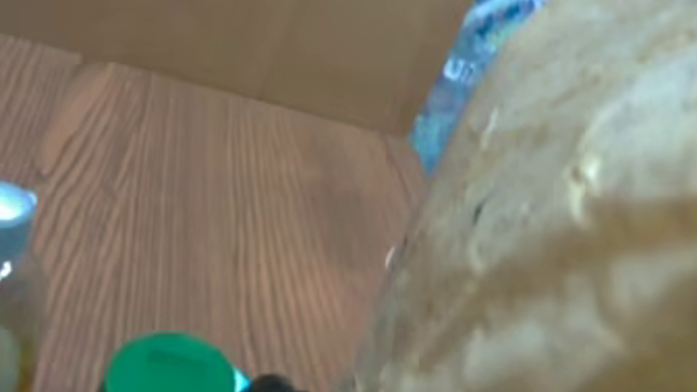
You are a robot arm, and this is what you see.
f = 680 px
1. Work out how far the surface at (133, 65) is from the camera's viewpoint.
Around 82.0 cm.
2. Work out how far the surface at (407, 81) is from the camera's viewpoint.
Around 89.1 cm.
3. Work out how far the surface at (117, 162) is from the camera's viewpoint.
Around 66.0 cm.
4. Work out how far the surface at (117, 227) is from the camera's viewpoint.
Around 58.5 cm.
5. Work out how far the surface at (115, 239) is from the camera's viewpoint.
Around 57.2 cm.
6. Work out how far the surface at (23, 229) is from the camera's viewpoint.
Around 31.9 cm.
